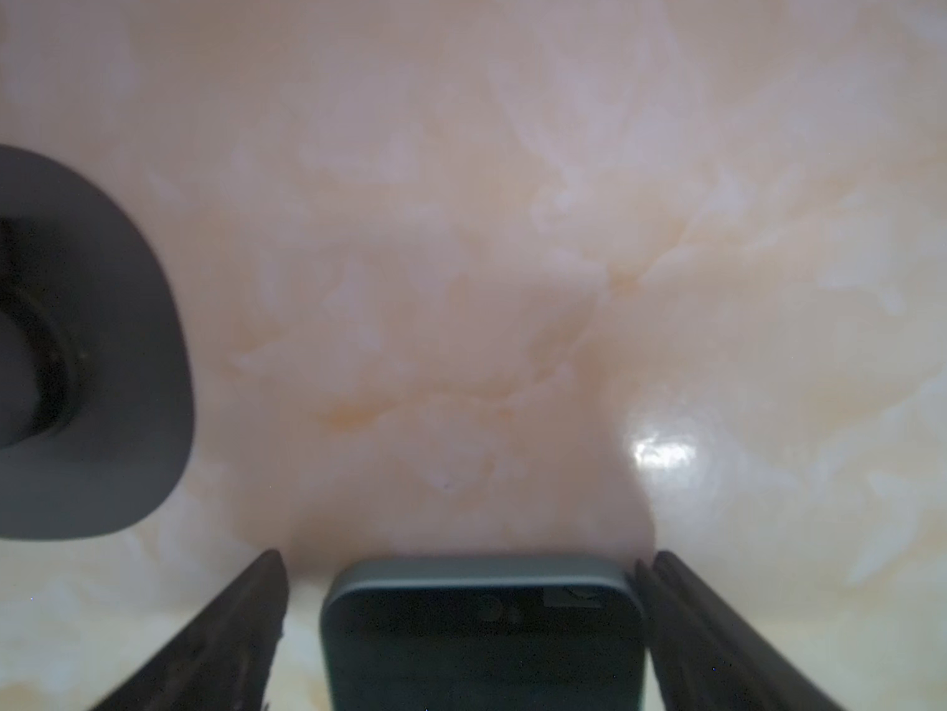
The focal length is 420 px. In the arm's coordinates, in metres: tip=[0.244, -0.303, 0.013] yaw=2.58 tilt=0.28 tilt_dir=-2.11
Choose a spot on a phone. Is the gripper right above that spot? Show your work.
Phone: pixel (482, 637)
Where the gripper would land: (459, 579)
Gap right in the image: about 0.005 m
Gap up in the image: about -0.011 m
Image right, in the arm's axes = (cos(yaw), sin(yaw)) = (cos(2.58), sin(2.58)) = (-0.846, 0.533)
Image up, in the arm's axes = (-sin(yaw), cos(yaw)) = (-0.533, -0.846)
Move = gap right * image right + gap up * image up = 0.005 * (-0.846, 0.533) + (-0.011) * (-0.533, -0.846) = (0.002, 0.012) m
Target = tip + move = (0.244, -0.303) + (0.002, 0.012) = (0.246, -0.291) m
Distance to move = sqrt(0.002^2 + 0.012^2) = 0.012 m
Lined up (within 0.02 m)? 0.012 < 0.02, so yes
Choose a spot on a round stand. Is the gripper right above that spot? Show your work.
Round stand: pixel (108, 481)
Where the gripper would land: (459, 579)
Gap right in the image: about -0.081 m
Gap up in the image: about 0.019 m
Image right, in the arm's axes = (cos(yaw), sin(yaw)) = (cos(2.58), sin(2.58)) = (-0.846, 0.533)
Image up, in the arm's axes = (-sin(yaw), cos(yaw)) = (-0.533, -0.846)
Move = gap right * image right + gap up * image up = -0.081 * (-0.846, 0.533) + 0.019 * (-0.533, -0.846) = (0.058, -0.059) m
Target = tip + move = (0.244, -0.303) + (0.058, -0.059) = (0.302, -0.362) m
Distance to move = sqrt(0.058^2 + (-0.059)^2) = 0.083 m
Lined up (within 0.02 m)? 0.083 >= 0.02, so no
